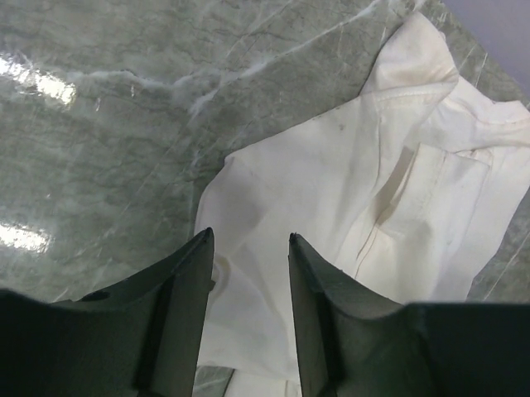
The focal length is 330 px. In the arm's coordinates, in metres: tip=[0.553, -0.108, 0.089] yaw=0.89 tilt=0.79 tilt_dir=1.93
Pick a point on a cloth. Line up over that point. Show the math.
Cloth: at (403, 182)
Where the gripper would land: (207, 207)
Offset right in the image ≈ 0.129 m
Offset up in the image ≈ 0.013 m
Image right, in the arm's axes = (cos(yaw), sin(yaw)) = (cos(0.89), sin(0.89)) = (0.629, 0.777)
Image up, in the arm's axes = (-sin(yaw), cos(yaw)) = (-0.777, 0.629)
Move = offset right × image right + offset up × image up = 0.129 × (0.629, 0.777) + 0.013 × (-0.777, 0.629) = (0.071, 0.108) m
Goal = tip + move = (0.553, -0.108) + (0.071, 0.108) = (0.624, 0.000) m
Length of the move = √(0.071² + 0.108²) = 0.129 m
Lined up before moving (within 0.02 m)? 0.129 ≥ 0.02, so no
